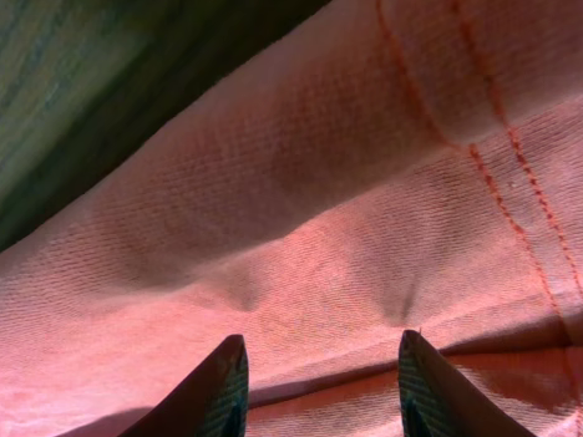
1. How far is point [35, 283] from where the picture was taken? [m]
0.091 m
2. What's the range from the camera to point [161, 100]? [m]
0.073 m
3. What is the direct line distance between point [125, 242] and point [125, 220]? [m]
0.005 m
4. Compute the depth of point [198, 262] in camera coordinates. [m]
0.082 m
